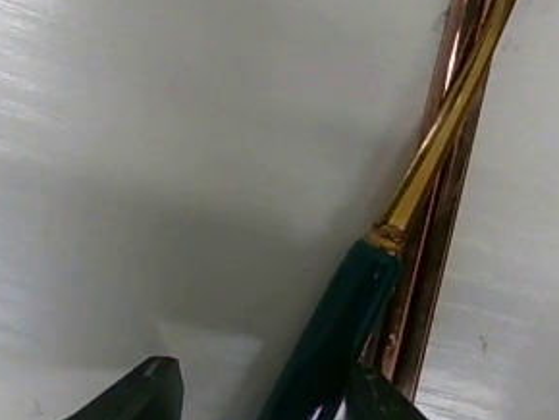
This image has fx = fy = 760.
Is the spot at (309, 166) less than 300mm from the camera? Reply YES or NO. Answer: YES.
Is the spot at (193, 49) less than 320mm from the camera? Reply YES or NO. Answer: YES.
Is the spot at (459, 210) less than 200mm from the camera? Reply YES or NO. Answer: YES.
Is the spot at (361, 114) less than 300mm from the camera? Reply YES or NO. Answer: YES.
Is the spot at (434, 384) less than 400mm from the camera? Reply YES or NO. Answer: YES.
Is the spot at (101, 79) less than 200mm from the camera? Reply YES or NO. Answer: YES.
